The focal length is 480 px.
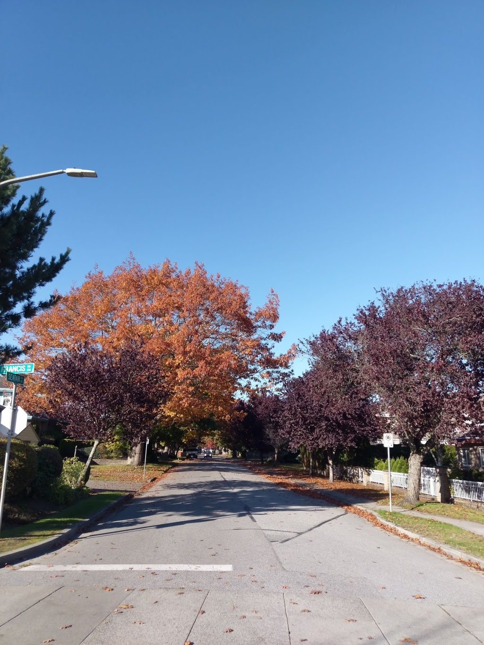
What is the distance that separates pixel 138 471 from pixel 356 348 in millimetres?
16712

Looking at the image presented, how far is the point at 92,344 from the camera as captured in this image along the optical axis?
94.1 feet

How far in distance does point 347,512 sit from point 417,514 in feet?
7.27

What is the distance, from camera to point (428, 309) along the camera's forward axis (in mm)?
16547

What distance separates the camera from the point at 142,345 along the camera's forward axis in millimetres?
22031

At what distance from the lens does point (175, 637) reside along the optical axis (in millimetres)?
4973

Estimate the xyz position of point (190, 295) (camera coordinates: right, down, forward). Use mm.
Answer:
(-2882, -1514, 26906)

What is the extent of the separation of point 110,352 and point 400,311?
11.0 metres

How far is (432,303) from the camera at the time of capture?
16.6 m

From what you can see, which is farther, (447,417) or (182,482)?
(182,482)

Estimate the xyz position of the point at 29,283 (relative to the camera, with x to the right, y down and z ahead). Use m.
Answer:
(-4.61, -0.84, 10.36)

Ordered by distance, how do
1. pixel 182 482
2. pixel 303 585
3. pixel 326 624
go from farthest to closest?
pixel 182 482 → pixel 303 585 → pixel 326 624

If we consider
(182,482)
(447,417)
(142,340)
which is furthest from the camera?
(182,482)

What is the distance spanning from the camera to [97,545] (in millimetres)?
9859

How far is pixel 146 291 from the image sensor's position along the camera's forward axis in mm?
29109

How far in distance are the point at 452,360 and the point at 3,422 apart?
536 inches

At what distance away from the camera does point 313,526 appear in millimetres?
12742

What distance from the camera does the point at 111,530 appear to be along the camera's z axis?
37.7 ft

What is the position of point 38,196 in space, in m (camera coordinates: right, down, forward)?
(-4.47, -2.77, 10.55)

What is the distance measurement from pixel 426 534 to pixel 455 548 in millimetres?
1913

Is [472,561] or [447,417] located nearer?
[472,561]

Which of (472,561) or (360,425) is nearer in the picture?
(472,561)

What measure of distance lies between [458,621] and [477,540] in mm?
6504
